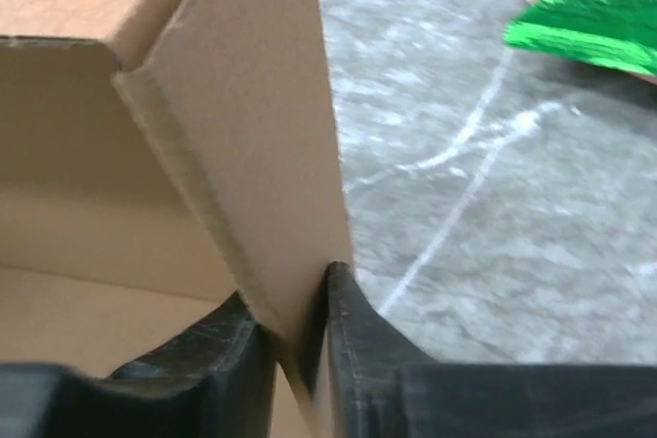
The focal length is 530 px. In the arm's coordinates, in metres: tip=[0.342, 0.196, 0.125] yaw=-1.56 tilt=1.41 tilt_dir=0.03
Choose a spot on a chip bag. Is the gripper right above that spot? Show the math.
Chip bag: at (652, 2)
Where the gripper would land: (302, 275)
Offset right in the picture ≈ 0.158 m
Offset up in the picture ≈ 0.152 m
Picture right, in the arm's axes = (cos(yaw), sin(yaw)) = (cos(-1.56), sin(-1.56)) = (0.011, -1.000)
Picture up, in the arm's axes = (-sin(yaw), cos(yaw)) = (1.000, 0.011)
Move = offset right × picture right + offset up × picture up = 0.158 × (0.011, -1.000) + 0.152 × (1.000, 0.011) = (0.154, -0.156) m
New position = tip + move = (0.342, 0.196) + (0.154, -0.156) = (0.496, 0.040) m
Length of the move = √(0.154² + (-0.156)²) = 0.219 m
Lined up (within 0.02 m)? 0.219 ≥ 0.02, so no
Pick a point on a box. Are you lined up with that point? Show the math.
Box: at (108, 145)
Where the gripper would land: (302, 275)
Offset right in the picture ≈ -0.064 m
Offset up in the picture ≈ 0.045 m
Picture right, in the arm's axes = (cos(yaw), sin(yaw)) = (cos(-1.56), sin(-1.56)) = (0.011, -1.000)
Picture up, in the arm's axes = (-sin(yaw), cos(yaw)) = (1.000, 0.011)
Move = offset right × picture right + offset up × picture up = -0.064 × (0.011, -1.000) + 0.045 × (1.000, 0.011) = (0.044, 0.064) m
New position = tip + move = (0.342, 0.196) + (0.044, 0.064) = (0.386, 0.260) m
Length of the move = √(0.044² + 0.064²) = 0.078 m
Lined up (within 0.02 m)? 0.078 ≥ 0.02, so no
